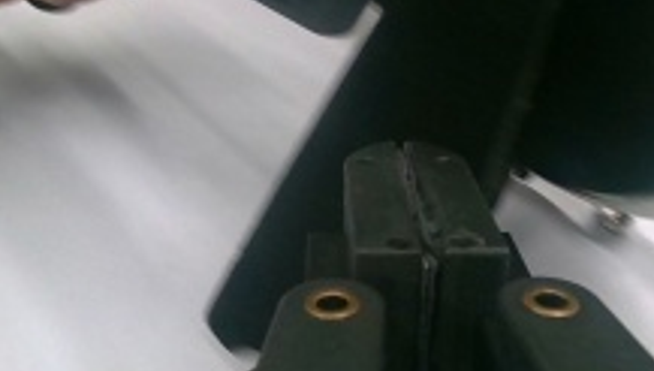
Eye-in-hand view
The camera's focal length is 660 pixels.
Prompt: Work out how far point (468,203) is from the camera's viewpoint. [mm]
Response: 83 mm.

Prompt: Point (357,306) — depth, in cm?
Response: 6.8 cm.

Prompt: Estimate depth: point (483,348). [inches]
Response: 2.9 in.

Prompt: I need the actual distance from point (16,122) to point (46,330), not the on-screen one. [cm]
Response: 10.2 cm.

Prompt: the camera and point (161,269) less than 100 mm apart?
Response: Nope.

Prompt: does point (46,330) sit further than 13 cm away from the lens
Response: Yep.

